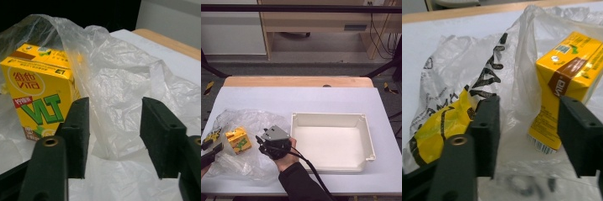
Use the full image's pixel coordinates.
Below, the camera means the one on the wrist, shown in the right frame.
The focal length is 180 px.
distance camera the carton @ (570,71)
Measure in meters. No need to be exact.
The camera is 0.12 meters from the carton @ (570,71).
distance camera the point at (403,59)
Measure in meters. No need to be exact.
The camera is 0.31 meters from the point at (403,59).
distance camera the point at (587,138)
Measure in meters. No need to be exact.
The camera is 0.07 meters from the point at (587,138).
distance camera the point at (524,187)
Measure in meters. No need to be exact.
The camera is 0.17 meters from the point at (524,187).
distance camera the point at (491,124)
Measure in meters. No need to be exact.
The camera is 0.08 meters from the point at (491,124).
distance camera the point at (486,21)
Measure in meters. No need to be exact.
The camera is 0.40 meters from the point at (486,21).
